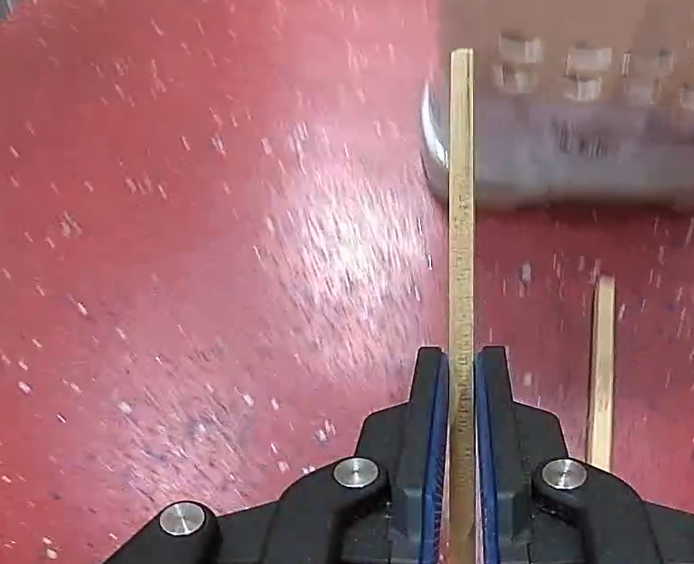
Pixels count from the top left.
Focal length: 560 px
(1) Estimate the distance between the camera and the spot at 143,502.
a: 7.1 cm
b: 18.0 cm
c: 11.3 cm
d: 4.5 cm
Solution: b
(2) Estimate the distance between the camera and the spot at 164,355.
a: 21.2 cm
b: 42.8 cm
Solution: a
(3) Estimate the distance between the camera and the spot at 628,491.
a: 10.5 cm
b: 7.2 cm
Solution: b
(4) Estimate the distance between the camera and the spot at 639,175.
a: 21.3 cm
b: 44.0 cm
Solution: a
(5) Estimate the distance between the camera and the spot at 35,537.
a: 35.5 cm
b: 8.4 cm
c: 17.3 cm
d: 73.1 cm
Solution: c
(6) Estimate the distance between the camera and the spot at 429,167.
a: 11.9 cm
b: 16.9 cm
c: 34.3 cm
d: 24.1 cm
Solution: d
